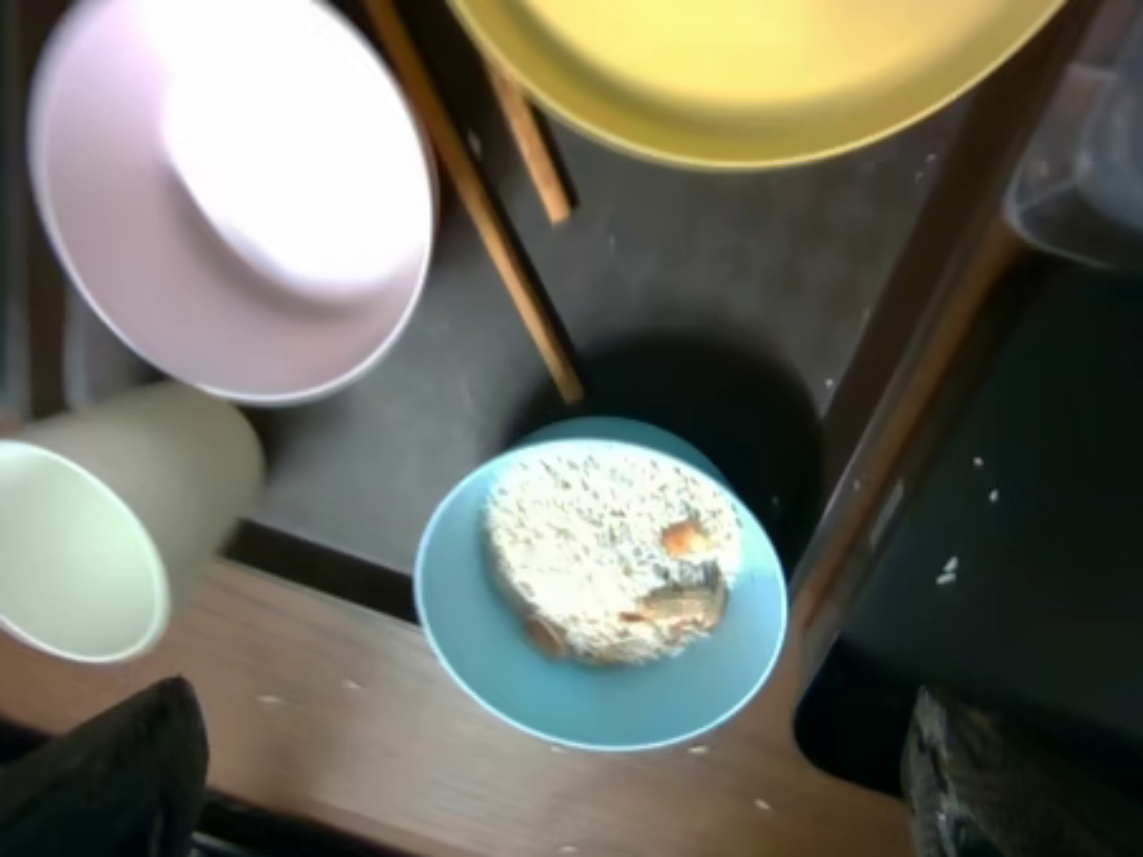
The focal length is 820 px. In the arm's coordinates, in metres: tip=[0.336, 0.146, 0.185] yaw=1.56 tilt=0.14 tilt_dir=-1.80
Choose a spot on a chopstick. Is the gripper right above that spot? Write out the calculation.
Chopstick: pixel (458, 163)
Going straight down, the gripper lands at: (629, 332)
Offset right in the image ≈ -0.055 m
Offset up in the image ≈ 0.053 m
Image right, in the arm's axes = (cos(yaw), sin(yaw)) = (cos(1.56), sin(1.56)) = (0.011, 1.000)
Image up, in the arm's axes = (-sin(yaw), cos(yaw)) = (-1.000, 0.011)
Move = offset right · image right + offset up · image up = -0.055 · (0.011, 1.000) + 0.053 · (-1.000, 0.011) = (-0.054, -0.054) m
New position = tip + move = (0.336, 0.146) + (-0.054, -0.054) = (0.282, 0.092) m
Distance to move = √((-0.054)² + (-0.054)²) = 0.076 m
Lined up (within 0.02 m)? 0.076 ≥ 0.02, so no
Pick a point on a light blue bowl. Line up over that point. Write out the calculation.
Light blue bowl: pixel (615, 709)
Going straight down, the gripper lands at: (629, 332)
Offset right in the image ≈ 0.002 m
Offset up in the image ≈ -0.128 m
Image right, in the arm's axes = (cos(yaw), sin(yaw)) = (cos(1.56), sin(1.56)) = (0.011, 1.000)
Image up, in the arm's axes = (-sin(yaw), cos(yaw)) = (-1.000, 0.011)
Move = offset right · image right + offset up · image up = 0.002 · (0.011, 1.000) + (-0.128) · (-1.000, 0.011) = (0.128, 0.001) m
New position = tip + move = (0.336, 0.146) + (0.128, 0.001) = (0.464, 0.147) m
Distance to move = √(0.128² + 0.001²) = 0.128 m
Lined up before moving (within 0.02 m)? 0.128 ≥ 0.02, so no
